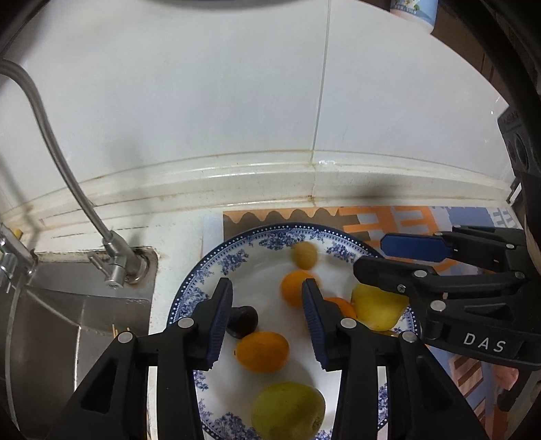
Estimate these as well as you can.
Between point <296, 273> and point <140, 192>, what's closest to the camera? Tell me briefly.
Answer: Point <296, 273> sits closer.
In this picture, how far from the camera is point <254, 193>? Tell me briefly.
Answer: Roughly 24.7 cm from the viewpoint.
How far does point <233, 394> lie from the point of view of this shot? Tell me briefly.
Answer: It's 11.3 cm away.
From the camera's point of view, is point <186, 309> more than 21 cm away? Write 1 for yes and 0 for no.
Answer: 0
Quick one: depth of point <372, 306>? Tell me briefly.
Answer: Depth: 13.2 cm.
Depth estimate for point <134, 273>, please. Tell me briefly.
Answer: The camera is 19.4 cm from point <134, 273>.
